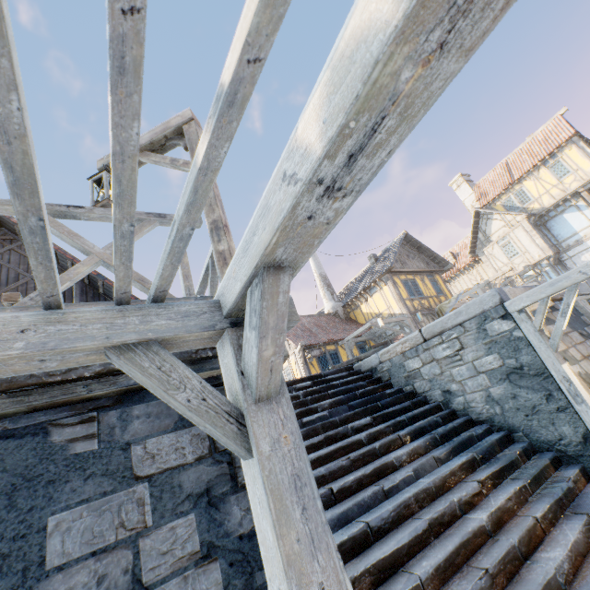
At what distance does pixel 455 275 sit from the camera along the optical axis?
89.6ft

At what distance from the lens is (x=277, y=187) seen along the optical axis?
3.63ft

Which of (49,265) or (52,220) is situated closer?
(49,265)

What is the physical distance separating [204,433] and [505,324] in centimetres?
509

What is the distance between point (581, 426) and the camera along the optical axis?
4.22 metres

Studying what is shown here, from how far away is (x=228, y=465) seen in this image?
2039 mm

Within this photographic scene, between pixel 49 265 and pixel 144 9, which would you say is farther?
pixel 49 265

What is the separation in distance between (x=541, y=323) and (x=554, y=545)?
288 cm

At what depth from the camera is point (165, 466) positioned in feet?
6.23

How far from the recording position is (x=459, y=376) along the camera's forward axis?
5668 millimetres

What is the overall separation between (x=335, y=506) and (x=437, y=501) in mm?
1267

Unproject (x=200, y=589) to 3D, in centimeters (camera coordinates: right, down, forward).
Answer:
(-51, 160, 160)

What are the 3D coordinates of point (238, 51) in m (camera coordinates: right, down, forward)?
(-0.14, -0.58, 0.71)

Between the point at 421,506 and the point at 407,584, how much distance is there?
1.12 meters

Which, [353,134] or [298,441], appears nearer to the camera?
[353,134]

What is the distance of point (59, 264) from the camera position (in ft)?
25.4

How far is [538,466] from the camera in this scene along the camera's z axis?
4.17 metres

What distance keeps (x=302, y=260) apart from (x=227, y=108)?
72 centimetres

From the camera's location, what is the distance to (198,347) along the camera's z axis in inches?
69.9

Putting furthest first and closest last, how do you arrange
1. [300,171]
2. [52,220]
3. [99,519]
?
1. [52,220]
2. [99,519]
3. [300,171]

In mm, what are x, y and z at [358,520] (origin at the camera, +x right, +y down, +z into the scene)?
(724, 2583, 3381)

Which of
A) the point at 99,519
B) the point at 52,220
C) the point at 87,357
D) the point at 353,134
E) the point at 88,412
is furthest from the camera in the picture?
the point at 52,220

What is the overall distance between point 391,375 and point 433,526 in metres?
3.92
